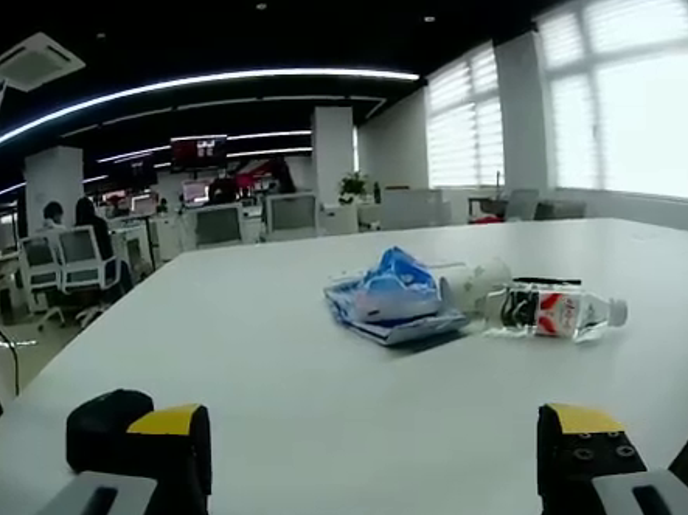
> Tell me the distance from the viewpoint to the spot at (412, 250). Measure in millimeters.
887 millimeters.
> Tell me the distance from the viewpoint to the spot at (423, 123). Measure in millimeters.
5159 millimeters.
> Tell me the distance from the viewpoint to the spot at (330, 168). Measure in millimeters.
5895 millimeters.
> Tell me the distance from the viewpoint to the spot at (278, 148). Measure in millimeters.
5944 millimeters.
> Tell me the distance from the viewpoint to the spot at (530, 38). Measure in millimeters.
2438 millimeters.
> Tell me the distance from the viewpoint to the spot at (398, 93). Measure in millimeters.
5535 millimeters.
